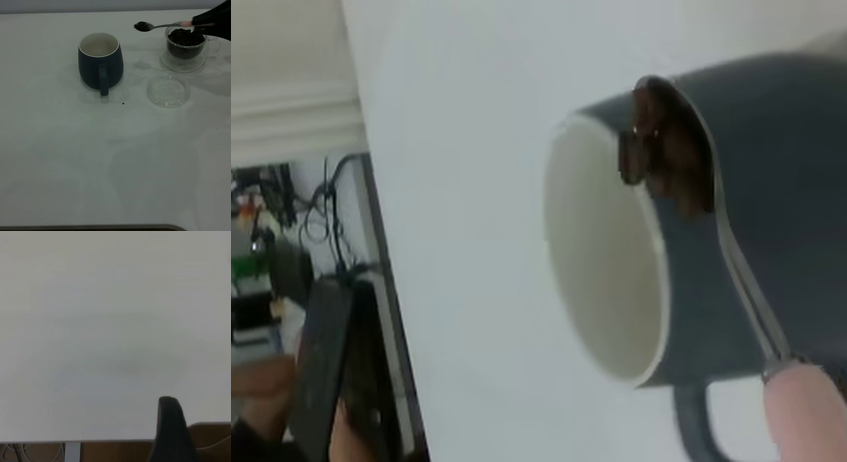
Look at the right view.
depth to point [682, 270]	0.261 metres
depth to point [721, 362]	0.281 metres
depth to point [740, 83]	0.292 metres
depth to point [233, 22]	0.873 metres
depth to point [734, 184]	0.270 metres
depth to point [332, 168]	1.491 metres
